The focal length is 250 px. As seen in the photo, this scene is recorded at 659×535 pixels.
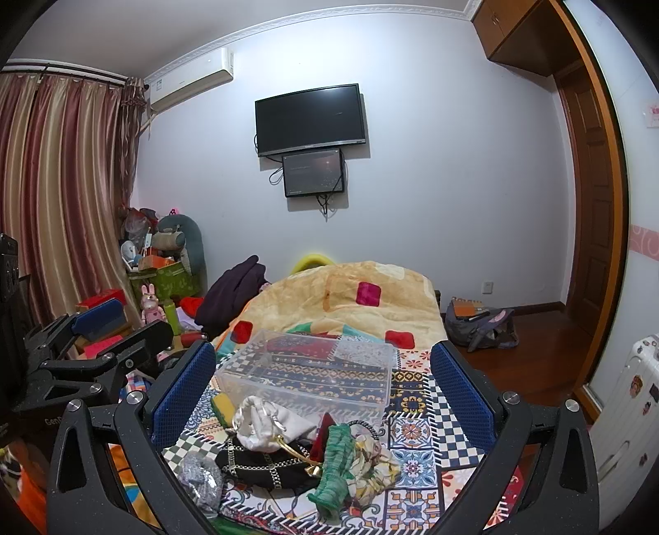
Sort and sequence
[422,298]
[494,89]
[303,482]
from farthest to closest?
[494,89]
[422,298]
[303,482]

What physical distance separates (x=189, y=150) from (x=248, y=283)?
1438mm

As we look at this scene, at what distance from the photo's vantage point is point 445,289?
1668 millimetres

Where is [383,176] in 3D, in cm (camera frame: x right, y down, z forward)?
(39.4, -62.5, 153.4)

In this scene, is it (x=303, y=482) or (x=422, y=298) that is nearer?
(x=303, y=482)

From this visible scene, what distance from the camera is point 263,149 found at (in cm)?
154.0

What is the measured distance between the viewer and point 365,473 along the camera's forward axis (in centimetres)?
21.9

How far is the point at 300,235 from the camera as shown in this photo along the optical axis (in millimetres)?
1745

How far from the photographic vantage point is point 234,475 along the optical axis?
211mm

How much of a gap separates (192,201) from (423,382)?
2021 mm

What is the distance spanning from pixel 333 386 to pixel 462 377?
1.258 ft

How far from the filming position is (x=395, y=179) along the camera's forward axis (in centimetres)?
152.5

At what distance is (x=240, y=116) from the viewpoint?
156.9 cm

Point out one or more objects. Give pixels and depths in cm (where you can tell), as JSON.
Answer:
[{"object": "floral scarf", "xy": [375, 461], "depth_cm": 24.2}, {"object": "black chain-trimmed bag", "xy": [268, 465]}, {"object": "clear plastic bin", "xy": [313, 377]}, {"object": "backpack", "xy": [482, 327], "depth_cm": 125.3}, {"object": "white suitcase", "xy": [630, 403]}, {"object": "yellow-green sponge", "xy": [223, 408], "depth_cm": 32.1}]

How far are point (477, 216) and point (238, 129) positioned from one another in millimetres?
1813

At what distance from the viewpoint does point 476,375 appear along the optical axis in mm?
80

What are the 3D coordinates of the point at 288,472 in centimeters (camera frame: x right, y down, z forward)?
(-3.9, 22.7, 22.3)

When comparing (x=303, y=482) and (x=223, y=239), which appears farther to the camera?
(x=223, y=239)
